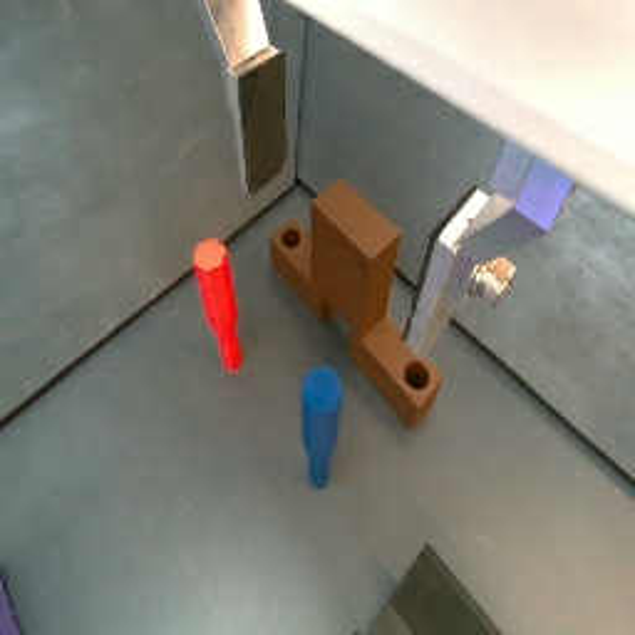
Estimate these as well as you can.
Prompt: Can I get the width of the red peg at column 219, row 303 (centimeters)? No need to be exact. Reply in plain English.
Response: The true width of the red peg at column 219, row 303 is 2 cm.

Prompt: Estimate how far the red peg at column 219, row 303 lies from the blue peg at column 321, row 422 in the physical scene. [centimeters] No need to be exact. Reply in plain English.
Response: In the real scene, the blue peg at column 321, row 422 and the red peg at column 219, row 303 are separated by 11 cm, point to point.

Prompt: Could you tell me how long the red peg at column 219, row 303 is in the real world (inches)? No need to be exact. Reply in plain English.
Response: The longest visible dimension of the red peg at column 219, row 303 is 4 in.

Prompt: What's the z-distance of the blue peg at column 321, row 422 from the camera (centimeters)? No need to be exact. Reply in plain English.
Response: The blue peg at column 321, row 422 has a depth from the camera of 21 cm.

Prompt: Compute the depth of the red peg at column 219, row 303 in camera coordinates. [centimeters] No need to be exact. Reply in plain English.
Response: The red peg at column 219, row 303 appears at a camera distance of 27 cm.

